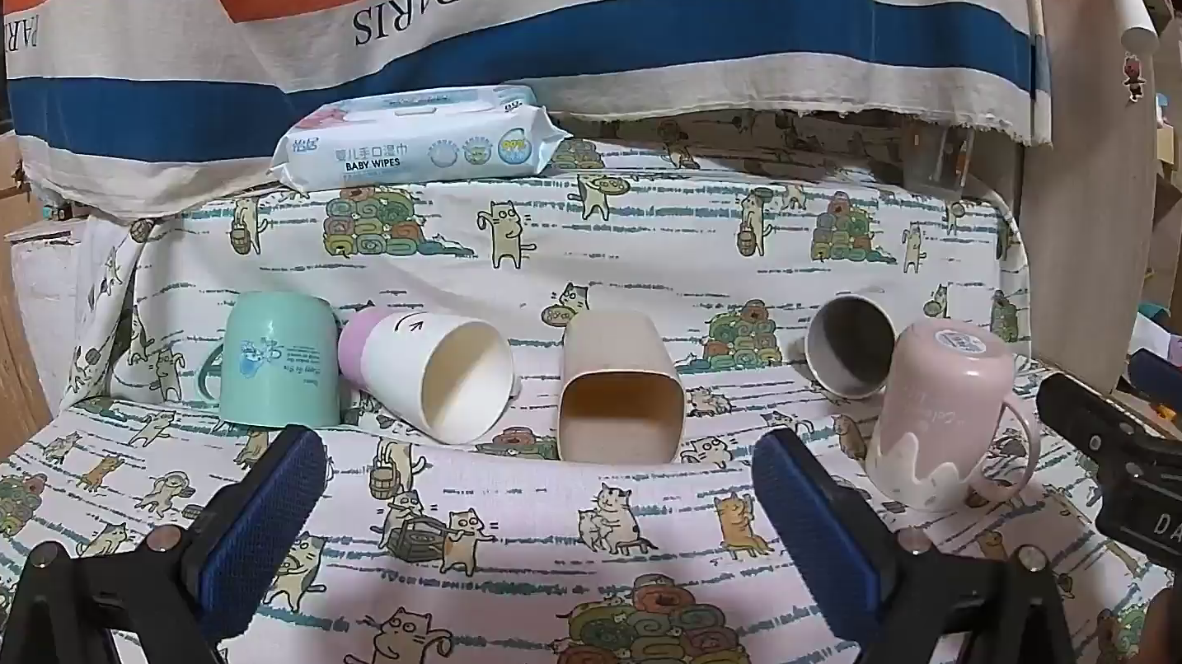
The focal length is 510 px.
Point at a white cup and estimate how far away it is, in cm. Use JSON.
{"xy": [402, 348], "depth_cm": 28.7}
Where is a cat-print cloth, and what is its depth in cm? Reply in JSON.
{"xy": [438, 642], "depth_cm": 16.1}
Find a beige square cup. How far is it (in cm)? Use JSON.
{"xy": [621, 396], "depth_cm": 29.5}
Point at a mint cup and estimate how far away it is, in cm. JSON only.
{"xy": [279, 352], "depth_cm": 29.2}
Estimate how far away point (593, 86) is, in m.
0.407
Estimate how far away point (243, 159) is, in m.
0.359
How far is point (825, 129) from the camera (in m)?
0.519
